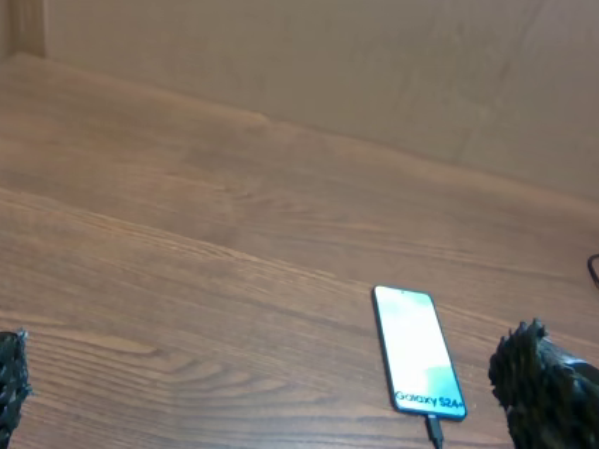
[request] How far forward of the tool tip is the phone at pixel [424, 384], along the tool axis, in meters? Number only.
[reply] 0.266
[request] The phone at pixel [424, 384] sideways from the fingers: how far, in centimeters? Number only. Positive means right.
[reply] +18.1
